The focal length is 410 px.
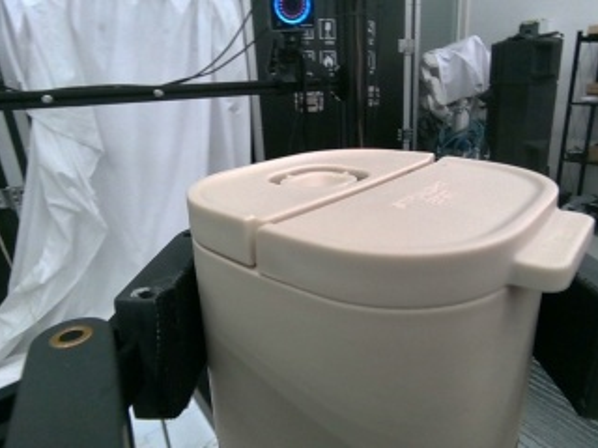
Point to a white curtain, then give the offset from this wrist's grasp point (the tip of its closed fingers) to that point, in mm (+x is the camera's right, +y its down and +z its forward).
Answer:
(116, 168), offset (-745, -228, 1563)

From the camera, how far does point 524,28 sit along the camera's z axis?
101.08 inches

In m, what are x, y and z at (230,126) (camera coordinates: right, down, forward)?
(-0.296, -0.430, 1.798)

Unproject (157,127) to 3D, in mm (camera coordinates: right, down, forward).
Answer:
(-586, -402, 1731)

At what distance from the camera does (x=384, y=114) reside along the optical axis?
225.3 centimetres

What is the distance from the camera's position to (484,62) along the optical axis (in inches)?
98.96

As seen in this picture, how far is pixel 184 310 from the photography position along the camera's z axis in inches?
3.09

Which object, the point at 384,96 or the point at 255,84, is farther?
the point at 384,96

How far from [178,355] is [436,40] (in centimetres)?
336.9

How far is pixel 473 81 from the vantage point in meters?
2.457

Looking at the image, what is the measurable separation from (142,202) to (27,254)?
1.455ft

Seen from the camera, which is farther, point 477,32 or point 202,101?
point 477,32

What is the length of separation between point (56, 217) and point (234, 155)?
0.726 m

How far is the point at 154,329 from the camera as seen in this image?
0.234ft

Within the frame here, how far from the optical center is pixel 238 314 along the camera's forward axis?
0.068 m

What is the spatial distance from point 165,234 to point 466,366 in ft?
6.068

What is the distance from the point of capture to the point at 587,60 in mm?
2508

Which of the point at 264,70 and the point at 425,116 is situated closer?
the point at 264,70
